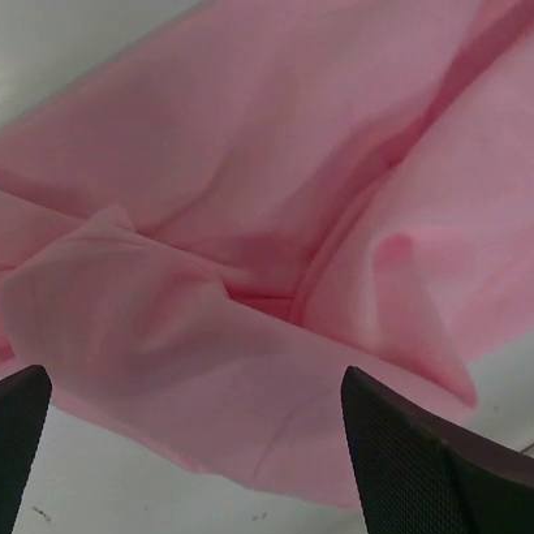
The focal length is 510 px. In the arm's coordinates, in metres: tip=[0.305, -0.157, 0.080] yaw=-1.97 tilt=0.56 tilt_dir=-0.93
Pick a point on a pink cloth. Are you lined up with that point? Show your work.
Pink cloth: pixel (300, 189)
Where the gripper would land: (176, 346)
Gap right in the image ≈ 0.064 m
Gap up in the image ≈ 0.040 m
Image right, in the arm's axes = (cos(yaw), sin(yaw)) = (cos(-1.97), sin(-1.97)) = (-0.389, -0.921)
Image up, in the arm's axes = (-sin(yaw), cos(yaw)) = (0.921, -0.389)
Move = gap right * image right + gap up * image up = 0.064 * (-0.389, -0.921) + 0.040 * (0.921, -0.389) = (0.012, -0.075) m
New position = tip + move = (0.305, -0.157) + (0.012, -0.075) = (0.317, -0.232) m
Length of the move = sqrt(0.012^2 + (-0.075)^2) = 0.076 m
Lined up (within 0.02 m)? 0.076 >= 0.02, so no
